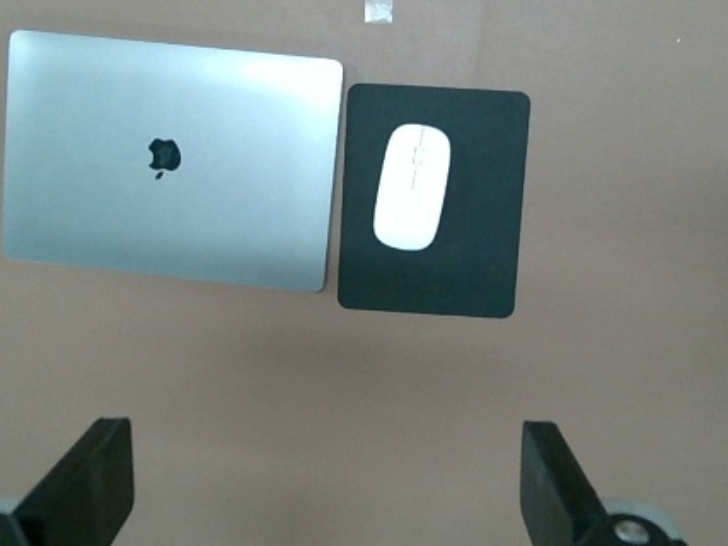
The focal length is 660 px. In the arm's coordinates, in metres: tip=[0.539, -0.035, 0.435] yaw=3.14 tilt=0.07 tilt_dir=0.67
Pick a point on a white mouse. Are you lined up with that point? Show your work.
White mouse: at (411, 188)
Going straight down, the gripper lands at: (385, 191)
Gap right in the picture ≈ 0.023 m
Gap up in the picture ≈ 0.002 m
Picture right, in the arm's axes = (cos(yaw), sin(yaw)) = (cos(3.14), sin(3.14)) = (-1.000, 0.002)
Picture up, in the arm's axes = (-sin(yaw), cos(yaw)) = (-0.002, -1.000)
Move = gap right × picture right + gap up × picture up = 0.023 × (-1.000, 0.002) + 0.002 × (-0.002, -1.000) = (-0.023, -0.002) m
Target = tip + move = (0.539, -0.035) + (-0.023, -0.002) = (0.516, -0.037) m
Length of the move = √((-0.023)² + (-0.002)²) = 0.023 m
Lined up (within 0.02 m)? 0.023 ≥ 0.02, so no
